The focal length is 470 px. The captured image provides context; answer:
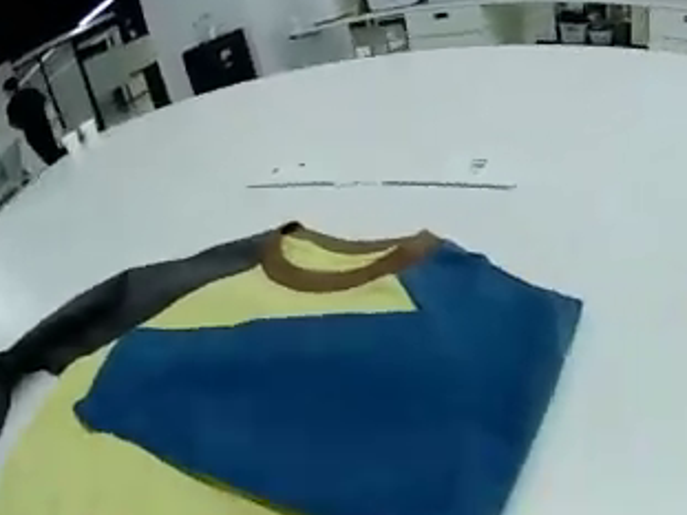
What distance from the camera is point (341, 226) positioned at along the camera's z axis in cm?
38.1

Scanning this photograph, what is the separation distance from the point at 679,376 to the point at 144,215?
602 millimetres

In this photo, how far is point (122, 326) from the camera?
0.35 metres

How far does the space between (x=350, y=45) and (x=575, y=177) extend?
2.90 m

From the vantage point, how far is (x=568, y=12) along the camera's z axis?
3.67m

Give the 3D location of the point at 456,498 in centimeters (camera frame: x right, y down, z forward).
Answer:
(4.1, 9.5, 16.2)

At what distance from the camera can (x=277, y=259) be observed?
0.35 m

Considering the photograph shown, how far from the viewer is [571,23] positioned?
12.095 ft

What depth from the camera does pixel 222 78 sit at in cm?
252.0

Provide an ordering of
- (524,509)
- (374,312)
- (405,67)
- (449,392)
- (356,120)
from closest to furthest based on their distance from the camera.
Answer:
(524,509)
(449,392)
(374,312)
(356,120)
(405,67)

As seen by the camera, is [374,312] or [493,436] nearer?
[493,436]

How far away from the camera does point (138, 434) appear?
0.25 meters

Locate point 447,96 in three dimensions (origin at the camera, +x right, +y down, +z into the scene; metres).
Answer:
(0.134, -0.230, 0.615)

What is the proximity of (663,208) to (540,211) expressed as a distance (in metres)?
0.10

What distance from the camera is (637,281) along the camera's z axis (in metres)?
0.23

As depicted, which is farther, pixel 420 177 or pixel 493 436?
pixel 420 177

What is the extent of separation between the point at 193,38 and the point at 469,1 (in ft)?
5.49

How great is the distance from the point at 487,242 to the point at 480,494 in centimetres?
18.6

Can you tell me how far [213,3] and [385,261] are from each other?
2.74 metres

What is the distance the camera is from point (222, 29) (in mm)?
2482

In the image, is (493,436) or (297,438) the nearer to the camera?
(493,436)

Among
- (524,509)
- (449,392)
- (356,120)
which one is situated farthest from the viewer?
(356,120)

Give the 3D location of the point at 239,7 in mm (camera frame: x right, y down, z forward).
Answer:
(-675, -1427, 2367)
